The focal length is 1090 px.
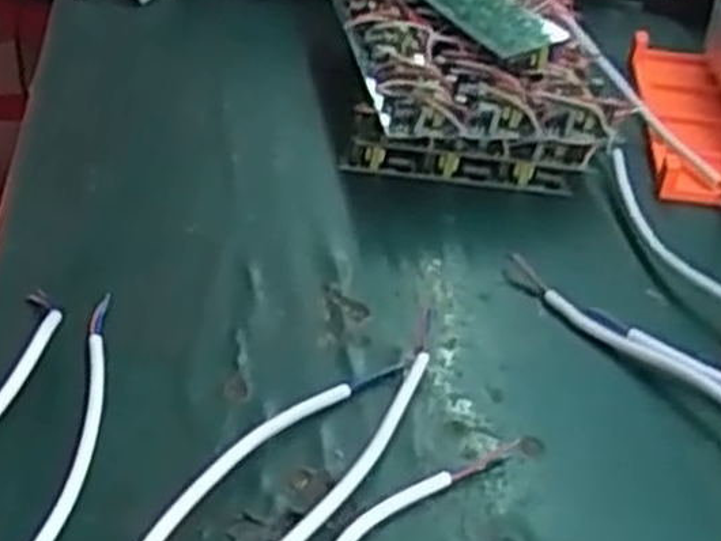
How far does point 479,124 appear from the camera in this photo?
511 mm

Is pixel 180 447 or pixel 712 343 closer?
pixel 180 447

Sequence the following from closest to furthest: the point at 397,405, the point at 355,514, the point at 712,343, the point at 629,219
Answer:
the point at 355,514 → the point at 397,405 → the point at 712,343 → the point at 629,219

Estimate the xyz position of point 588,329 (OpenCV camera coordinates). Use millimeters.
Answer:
(88, 24, 438)

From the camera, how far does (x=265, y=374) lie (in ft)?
1.313

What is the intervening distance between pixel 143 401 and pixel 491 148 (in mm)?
221

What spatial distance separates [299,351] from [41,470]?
0.353 ft

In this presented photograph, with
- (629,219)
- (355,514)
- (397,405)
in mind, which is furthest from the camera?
(629,219)

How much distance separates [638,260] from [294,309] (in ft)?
0.510

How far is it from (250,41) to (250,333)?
12.44 inches

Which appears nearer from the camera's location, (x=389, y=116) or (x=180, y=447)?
(x=180, y=447)

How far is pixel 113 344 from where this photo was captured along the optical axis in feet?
1.334

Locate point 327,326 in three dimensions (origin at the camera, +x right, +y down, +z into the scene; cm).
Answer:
(-1.3, 2.2, 42.8)

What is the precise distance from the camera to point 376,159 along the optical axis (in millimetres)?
534

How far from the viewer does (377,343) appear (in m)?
0.419

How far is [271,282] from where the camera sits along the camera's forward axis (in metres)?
0.451

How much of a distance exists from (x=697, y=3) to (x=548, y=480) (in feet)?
1.470

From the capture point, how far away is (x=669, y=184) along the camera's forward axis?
0.534 m

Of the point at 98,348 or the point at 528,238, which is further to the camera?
the point at 528,238

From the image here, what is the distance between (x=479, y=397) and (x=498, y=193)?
6.26 inches

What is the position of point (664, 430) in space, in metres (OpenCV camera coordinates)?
(0.107, 0.058, 0.396)

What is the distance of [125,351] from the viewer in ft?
1.323

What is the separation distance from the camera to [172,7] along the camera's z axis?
28.81 inches
